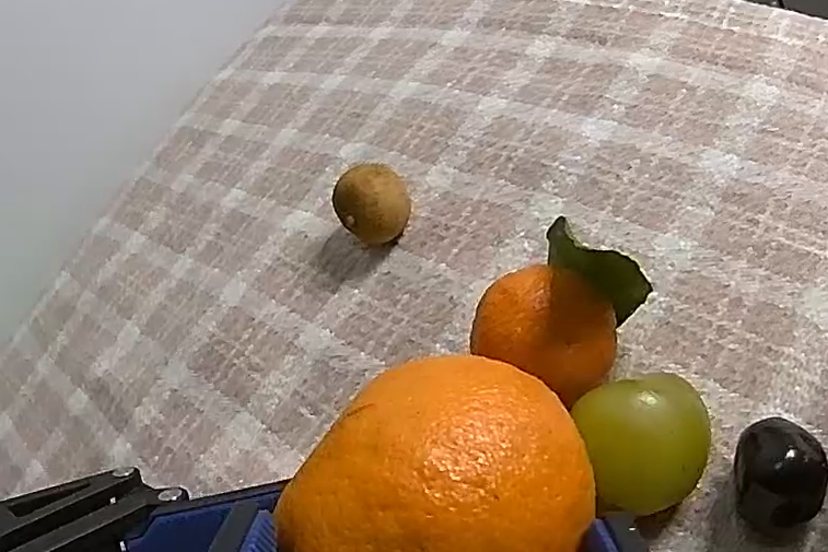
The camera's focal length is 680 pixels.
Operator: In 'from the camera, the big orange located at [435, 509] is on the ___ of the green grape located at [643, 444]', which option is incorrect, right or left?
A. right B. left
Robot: A
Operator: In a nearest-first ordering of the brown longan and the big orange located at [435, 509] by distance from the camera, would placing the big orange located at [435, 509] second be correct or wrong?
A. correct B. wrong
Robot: B
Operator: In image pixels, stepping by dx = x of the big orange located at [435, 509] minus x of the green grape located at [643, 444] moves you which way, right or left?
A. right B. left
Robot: B
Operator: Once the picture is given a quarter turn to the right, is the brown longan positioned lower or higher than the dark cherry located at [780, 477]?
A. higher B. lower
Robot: A
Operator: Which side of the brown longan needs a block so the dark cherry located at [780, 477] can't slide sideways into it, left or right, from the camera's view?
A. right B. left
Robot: A
